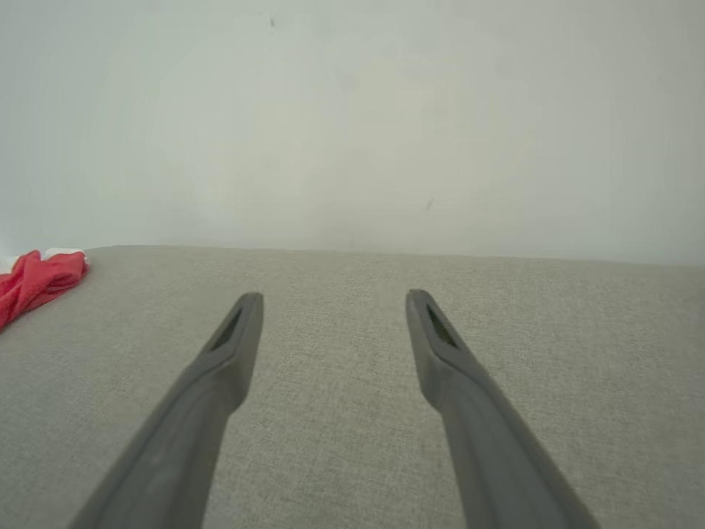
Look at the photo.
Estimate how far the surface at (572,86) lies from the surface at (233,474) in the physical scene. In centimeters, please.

47 cm

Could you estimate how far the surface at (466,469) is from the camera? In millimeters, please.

67 mm

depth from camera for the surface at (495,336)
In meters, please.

0.24 m

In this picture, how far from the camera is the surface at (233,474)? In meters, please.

0.18 m

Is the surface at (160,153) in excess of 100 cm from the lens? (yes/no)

no

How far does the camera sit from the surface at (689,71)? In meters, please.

0.35 m

